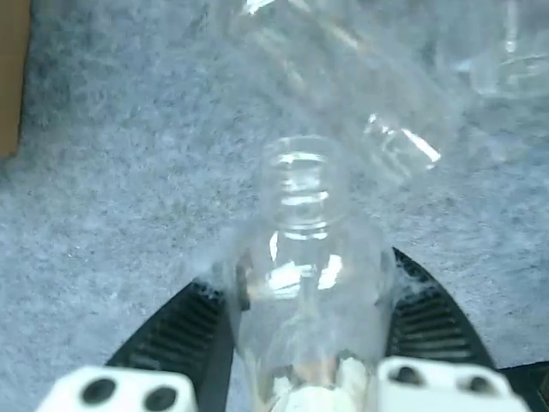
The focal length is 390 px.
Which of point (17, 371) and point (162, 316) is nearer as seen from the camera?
point (162, 316)

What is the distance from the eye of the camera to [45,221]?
0.682 feet

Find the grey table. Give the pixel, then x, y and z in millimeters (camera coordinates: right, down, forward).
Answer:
[104,215], at (-89, 6, 204)

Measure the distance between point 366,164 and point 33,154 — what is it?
0.522ft

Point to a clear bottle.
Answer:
[302,249]

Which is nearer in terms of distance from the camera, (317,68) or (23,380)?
(317,68)

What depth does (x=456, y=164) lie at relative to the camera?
0.181 m

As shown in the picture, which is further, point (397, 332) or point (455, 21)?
point (455, 21)

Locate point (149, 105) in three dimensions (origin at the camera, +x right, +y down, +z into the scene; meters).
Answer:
(-0.055, -0.044, 0.171)

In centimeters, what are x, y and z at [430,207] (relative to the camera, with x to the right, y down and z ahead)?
(7.8, 0.1, 19.4)

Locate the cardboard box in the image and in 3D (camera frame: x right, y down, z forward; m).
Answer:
[10,77], at (-0.106, -0.051, 0.156)

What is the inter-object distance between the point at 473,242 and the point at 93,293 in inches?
8.59

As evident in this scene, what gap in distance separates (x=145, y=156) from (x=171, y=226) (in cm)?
4.1

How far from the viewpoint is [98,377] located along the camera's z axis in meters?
0.076

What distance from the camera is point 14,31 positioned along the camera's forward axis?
0.469 ft

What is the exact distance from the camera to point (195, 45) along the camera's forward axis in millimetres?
156

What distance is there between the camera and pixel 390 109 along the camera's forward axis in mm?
168

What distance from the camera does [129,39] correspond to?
156 mm

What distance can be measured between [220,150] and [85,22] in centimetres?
7.3

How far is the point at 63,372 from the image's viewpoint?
277mm
